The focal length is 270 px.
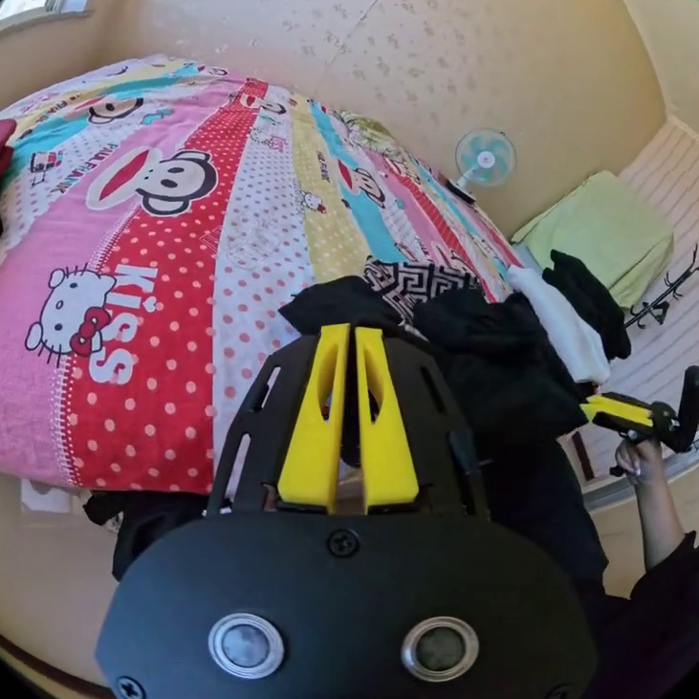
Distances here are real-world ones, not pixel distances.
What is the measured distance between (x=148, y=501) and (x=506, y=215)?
8.420 feet

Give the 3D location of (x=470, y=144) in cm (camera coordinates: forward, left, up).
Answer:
(116.5, -69.2, 115.5)

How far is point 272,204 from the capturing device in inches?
13.41

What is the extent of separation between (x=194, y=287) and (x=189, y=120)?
501 millimetres

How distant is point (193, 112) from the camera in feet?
1.334

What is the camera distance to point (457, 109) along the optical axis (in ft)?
3.702

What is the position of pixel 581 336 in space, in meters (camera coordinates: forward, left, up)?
(0.520, -0.576, 0.024)

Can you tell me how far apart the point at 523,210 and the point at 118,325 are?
103.09 inches

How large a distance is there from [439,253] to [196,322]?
1.906 feet

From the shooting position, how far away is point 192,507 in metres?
0.164

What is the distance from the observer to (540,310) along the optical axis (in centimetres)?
56.4

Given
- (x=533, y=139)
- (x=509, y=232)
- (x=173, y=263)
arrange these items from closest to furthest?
(x=173, y=263)
(x=533, y=139)
(x=509, y=232)

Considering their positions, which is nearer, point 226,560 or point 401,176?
point 226,560

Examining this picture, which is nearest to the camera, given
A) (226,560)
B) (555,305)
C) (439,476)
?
(226,560)

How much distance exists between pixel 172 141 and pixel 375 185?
520mm

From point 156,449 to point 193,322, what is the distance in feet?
0.317

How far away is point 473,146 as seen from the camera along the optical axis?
1162mm

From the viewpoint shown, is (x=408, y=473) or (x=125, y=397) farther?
(x=125, y=397)

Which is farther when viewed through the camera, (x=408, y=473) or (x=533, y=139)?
(x=533, y=139)

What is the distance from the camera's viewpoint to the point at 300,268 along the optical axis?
11.52 inches

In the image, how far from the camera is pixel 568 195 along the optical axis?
163.1 centimetres

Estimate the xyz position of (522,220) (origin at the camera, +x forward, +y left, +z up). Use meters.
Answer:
(1.917, -1.534, 1.121)

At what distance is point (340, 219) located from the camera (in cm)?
42.7
